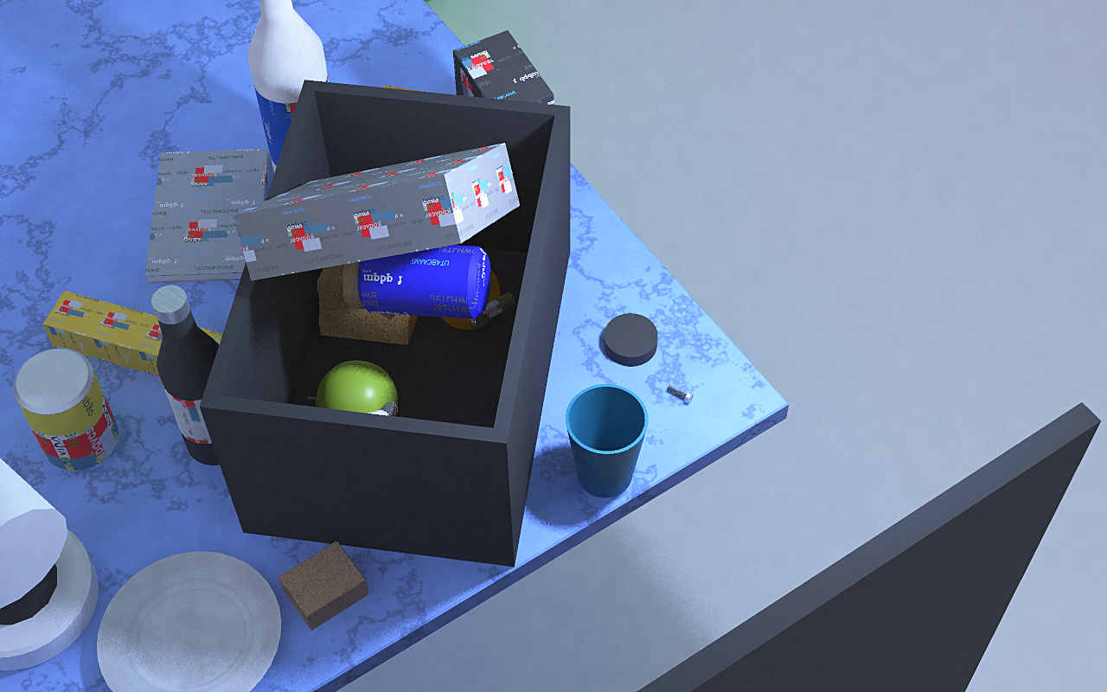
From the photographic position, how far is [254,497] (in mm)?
1465

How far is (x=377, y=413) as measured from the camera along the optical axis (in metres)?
1.51

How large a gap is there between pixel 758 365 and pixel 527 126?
3.707 feet

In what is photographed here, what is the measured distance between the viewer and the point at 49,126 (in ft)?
5.99

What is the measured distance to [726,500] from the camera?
245.4 centimetres

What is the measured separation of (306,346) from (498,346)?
0.20m

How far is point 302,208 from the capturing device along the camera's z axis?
1364 millimetres

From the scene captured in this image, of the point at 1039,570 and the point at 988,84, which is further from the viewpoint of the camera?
the point at 988,84

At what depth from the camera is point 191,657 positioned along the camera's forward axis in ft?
4.75

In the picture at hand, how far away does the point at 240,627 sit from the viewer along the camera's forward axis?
1466mm

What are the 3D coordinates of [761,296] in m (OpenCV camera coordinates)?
(0.345, -0.083, 2.675)

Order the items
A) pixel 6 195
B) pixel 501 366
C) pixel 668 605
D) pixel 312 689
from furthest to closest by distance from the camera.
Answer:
1. pixel 668 605
2. pixel 6 195
3. pixel 501 366
4. pixel 312 689

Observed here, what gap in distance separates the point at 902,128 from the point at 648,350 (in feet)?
4.68

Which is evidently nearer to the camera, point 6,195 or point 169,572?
point 169,572

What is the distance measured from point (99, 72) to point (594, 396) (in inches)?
30.28

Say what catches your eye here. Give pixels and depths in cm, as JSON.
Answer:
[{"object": "jar", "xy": [421, 283], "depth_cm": 144.1}, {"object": "battery", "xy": [494, 309], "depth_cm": 160.2}]

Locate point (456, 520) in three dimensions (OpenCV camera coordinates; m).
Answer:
(-0.087, 0.156, 1.444)

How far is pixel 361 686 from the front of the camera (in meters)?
2.29
